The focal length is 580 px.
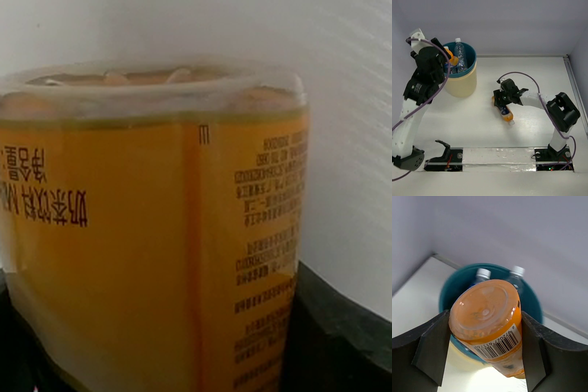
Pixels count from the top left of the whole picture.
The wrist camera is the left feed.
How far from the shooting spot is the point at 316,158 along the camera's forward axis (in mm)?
154

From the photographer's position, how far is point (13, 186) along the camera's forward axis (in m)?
0.096

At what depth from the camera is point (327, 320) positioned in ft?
0.316

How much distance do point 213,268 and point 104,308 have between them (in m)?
0.019

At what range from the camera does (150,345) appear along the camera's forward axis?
9.8 cm

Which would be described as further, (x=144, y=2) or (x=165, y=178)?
(x=144, y=2)

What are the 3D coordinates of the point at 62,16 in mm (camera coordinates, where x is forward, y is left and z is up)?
(163, 38, 51)

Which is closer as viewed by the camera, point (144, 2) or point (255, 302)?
point (255, 302)

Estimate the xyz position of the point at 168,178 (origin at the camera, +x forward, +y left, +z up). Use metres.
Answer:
(0.090, 0.004, 0.003)

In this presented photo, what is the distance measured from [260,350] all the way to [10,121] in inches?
2.37

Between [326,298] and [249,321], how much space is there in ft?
0.048

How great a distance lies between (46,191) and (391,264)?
3.99 inches

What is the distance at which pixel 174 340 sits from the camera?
3.84 inches

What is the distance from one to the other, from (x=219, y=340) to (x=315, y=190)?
0.068 metres

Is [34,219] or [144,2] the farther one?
[144,2]

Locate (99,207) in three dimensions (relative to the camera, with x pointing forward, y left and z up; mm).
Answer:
(91, 15, -2)

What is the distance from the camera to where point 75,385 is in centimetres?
10.2

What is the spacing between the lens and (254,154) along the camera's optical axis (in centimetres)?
9.5

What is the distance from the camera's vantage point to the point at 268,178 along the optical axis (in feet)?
0.328

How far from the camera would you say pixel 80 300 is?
9.7 centimetres
